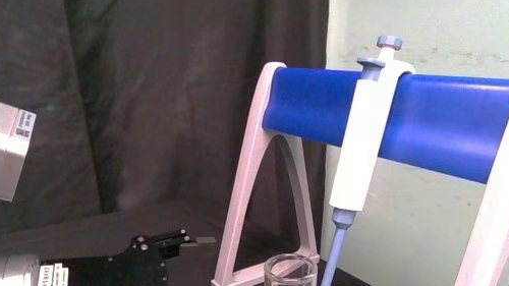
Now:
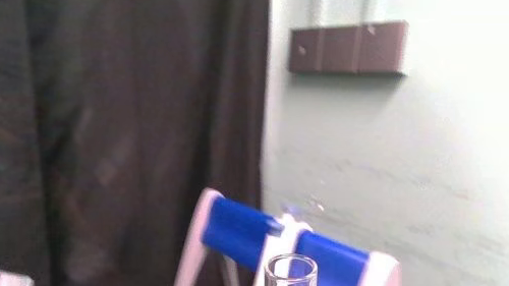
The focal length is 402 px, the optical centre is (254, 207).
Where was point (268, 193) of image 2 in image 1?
hidden
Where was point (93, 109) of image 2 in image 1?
[129, 2]
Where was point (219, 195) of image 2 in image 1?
[281, 66]
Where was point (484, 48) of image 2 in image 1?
out of view
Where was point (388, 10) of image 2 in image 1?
out of view
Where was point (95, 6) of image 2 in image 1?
out of view
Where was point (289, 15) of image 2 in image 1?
out of view
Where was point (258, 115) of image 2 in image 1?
[319, 10]
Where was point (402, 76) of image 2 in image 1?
out of view
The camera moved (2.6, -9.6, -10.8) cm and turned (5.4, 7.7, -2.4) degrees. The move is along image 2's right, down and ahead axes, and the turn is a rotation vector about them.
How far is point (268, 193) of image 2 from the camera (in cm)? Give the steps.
In image 1: hidden, so can't triangulate
Estimated depth ≈ 102.6 cm
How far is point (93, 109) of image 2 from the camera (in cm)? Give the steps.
In image 1: (129, 2)
Lens distortion: small
Corrected for the turn = (129, 2) rotated by (-5.4, -7.7, 2.4) degrees = (82, 33)
Disparity in y = 33 − 109 = -76 px
Pixels from centre = 33 − 207 = -174 px
Depth = (focal length × move down − pixels from centre × move ahead) ÷ disparity = (402 × (-9.6) − (-174) × (-10.8)) ÷ (-76) = (-3859.2 − 1879.2) ÷ (-76) = -5738.4 ÷ (-76) = 75.5 cm
